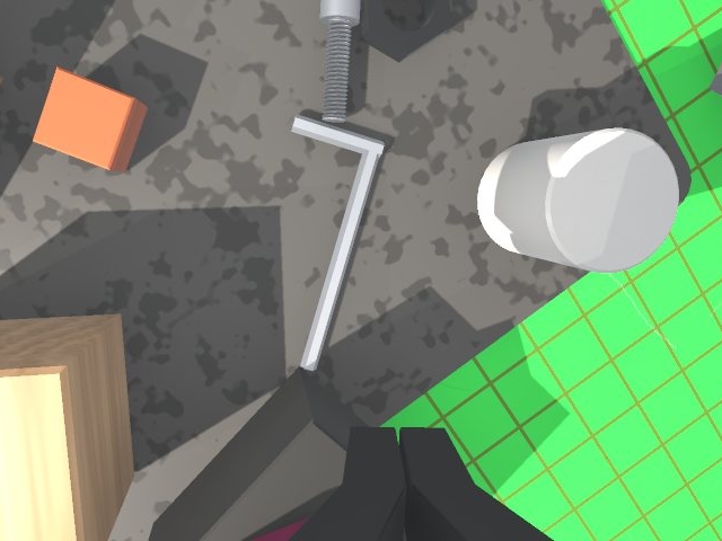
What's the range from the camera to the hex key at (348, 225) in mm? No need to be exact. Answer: about 186mm
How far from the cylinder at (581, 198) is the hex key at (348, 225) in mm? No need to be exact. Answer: about 71mm
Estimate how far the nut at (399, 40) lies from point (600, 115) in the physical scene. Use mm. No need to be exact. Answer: about 80mm
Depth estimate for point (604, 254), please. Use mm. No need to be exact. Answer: about 157mm
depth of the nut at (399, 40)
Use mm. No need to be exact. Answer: about 172mm
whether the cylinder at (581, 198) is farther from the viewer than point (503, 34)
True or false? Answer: false
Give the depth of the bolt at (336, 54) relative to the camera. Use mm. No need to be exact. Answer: about 173mm
